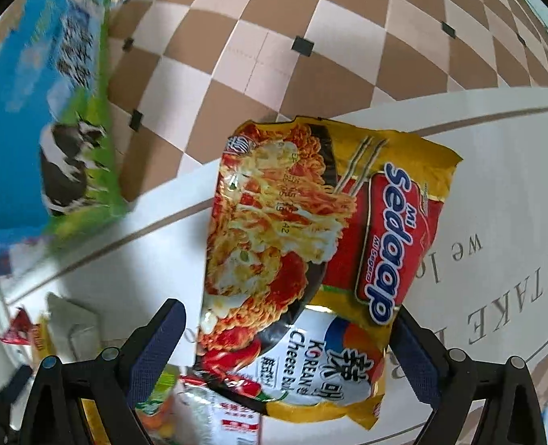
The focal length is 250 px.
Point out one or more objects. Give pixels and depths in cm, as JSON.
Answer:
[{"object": "noodle packet", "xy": [324, 248], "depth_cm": 7.0}]

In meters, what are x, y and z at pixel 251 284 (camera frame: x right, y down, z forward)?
(-0.007, 0.018, 0.072)

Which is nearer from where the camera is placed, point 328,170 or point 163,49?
point 328,170

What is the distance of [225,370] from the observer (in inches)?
2.83

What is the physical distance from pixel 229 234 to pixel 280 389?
0.056 meters

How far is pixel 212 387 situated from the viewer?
0.075 m

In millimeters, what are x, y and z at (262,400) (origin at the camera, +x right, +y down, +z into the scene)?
(-5, 65, 73)

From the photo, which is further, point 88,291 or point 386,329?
point 88,291

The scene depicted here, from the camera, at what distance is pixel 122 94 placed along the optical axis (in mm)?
109

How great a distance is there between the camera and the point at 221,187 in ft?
0.264

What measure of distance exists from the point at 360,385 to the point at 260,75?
0.132 m

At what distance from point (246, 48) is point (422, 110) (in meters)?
0.089

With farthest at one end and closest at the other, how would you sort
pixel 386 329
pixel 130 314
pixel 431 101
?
pixel 130 314 → pixel 431 101 → pixel 386 329

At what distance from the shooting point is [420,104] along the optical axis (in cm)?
9.1

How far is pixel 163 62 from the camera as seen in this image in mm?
105

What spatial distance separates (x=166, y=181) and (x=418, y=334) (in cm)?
12.2

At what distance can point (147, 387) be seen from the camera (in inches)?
2.38

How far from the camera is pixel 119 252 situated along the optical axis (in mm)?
114
